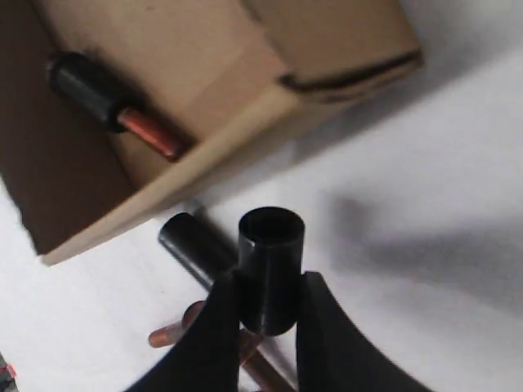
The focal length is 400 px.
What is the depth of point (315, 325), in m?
0.086
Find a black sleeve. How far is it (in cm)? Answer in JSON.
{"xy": [271, 246], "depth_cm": 9.9}
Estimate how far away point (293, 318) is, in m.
0.110
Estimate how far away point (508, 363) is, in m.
0.114
